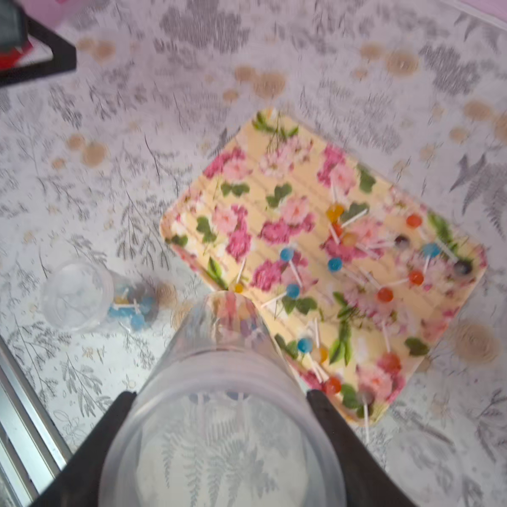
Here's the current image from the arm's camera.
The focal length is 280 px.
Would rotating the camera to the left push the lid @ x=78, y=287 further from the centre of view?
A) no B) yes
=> A)
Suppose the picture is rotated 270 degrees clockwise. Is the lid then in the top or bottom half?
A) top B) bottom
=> B)
